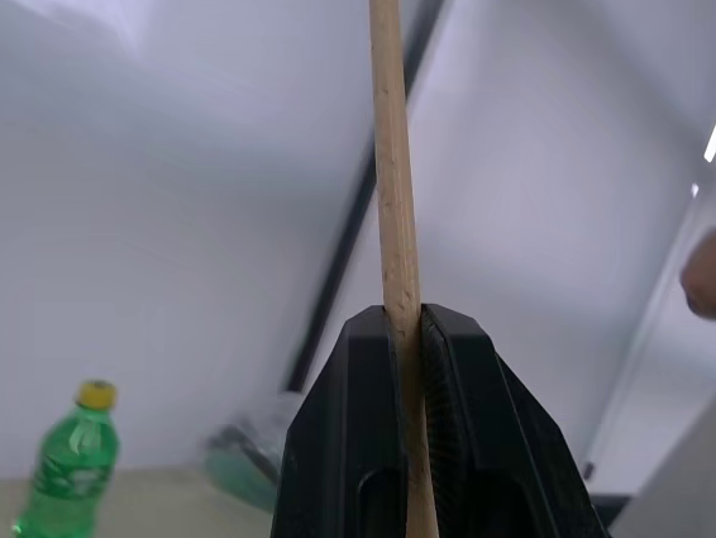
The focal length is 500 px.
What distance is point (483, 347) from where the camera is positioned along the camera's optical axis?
2.99 inches

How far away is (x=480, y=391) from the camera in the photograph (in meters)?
0.068

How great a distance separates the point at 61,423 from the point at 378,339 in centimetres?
44.5

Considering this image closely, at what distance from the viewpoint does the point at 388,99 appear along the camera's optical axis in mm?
105

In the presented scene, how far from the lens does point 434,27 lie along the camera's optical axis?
2.497 feet

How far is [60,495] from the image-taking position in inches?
16.26

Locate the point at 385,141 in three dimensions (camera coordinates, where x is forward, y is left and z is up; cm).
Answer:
(10.4, -0.6, 2.6)

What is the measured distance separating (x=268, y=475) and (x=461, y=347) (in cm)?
61.0

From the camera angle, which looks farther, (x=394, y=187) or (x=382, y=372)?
(x=394, y=187)

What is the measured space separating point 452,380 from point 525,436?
1.2 cm

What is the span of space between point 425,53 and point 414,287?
0.755 meters

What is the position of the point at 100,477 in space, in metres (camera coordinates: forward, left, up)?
(0.428, 0.224, -0.182)

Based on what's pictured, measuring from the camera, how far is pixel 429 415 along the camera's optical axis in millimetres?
83

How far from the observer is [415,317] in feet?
0.305

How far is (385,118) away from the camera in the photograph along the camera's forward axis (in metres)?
0.105

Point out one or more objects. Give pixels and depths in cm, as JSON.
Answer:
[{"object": "wooden chopsticks", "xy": [391, 194], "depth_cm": 10.2}]

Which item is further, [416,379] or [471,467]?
[416,379]
